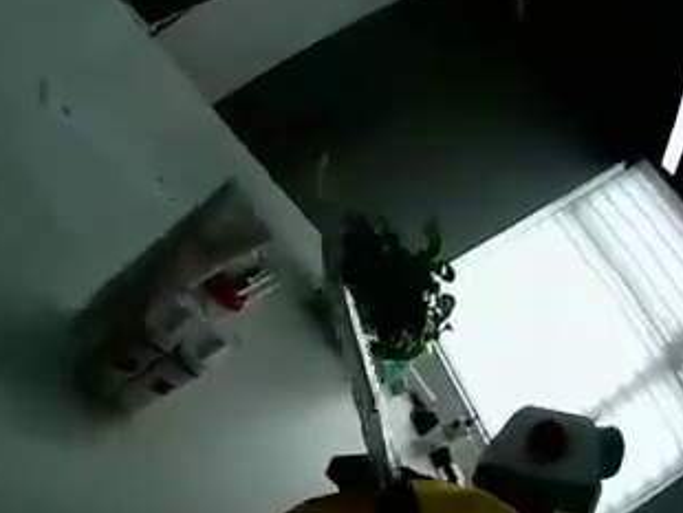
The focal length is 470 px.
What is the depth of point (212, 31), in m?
2.491
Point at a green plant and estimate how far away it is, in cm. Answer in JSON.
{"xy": [397, 280], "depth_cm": 114.8}
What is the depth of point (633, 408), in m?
2.188
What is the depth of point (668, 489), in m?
1.879
